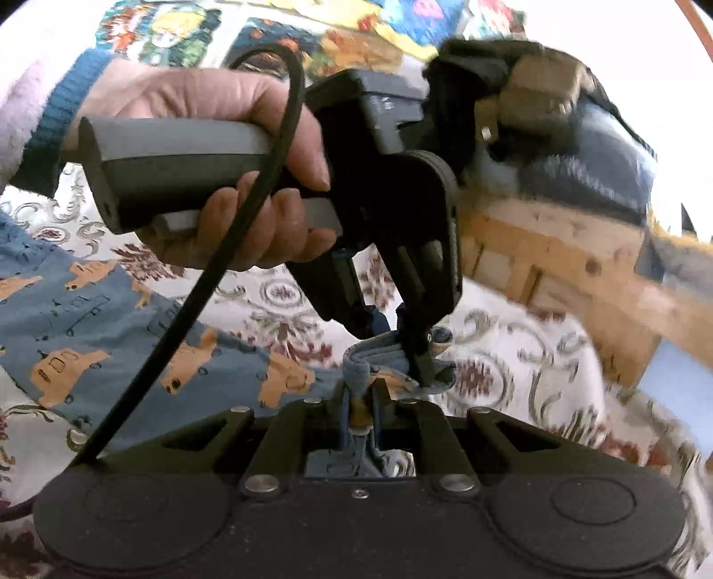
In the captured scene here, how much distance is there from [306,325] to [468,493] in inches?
11.58

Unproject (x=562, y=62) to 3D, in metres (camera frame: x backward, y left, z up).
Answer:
(-0.452, -0.418, 0.510)

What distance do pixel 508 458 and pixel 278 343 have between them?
0.881ft

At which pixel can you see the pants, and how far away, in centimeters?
[89, 330], 21.6 centimeters

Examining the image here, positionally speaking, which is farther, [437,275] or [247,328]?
[247,328]

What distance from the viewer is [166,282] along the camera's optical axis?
1.193 feet

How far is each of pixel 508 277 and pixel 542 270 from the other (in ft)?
0.28

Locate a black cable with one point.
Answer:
(214, 267)

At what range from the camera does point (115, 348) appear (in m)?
0.21

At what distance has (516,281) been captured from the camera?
0.55 m

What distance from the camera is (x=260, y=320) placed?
321 millimetres

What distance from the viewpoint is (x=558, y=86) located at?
42.6 centimetres

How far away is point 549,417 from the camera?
0.22 metres

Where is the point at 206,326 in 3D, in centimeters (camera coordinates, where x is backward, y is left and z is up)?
(-27.9, 14.0, -1.7)

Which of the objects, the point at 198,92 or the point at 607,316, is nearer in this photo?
the point at 198,92

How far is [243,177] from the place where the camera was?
0.11 metres

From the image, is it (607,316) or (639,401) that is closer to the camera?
(639,401)

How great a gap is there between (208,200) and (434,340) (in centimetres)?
12.9

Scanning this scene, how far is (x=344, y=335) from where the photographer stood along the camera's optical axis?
0.35m
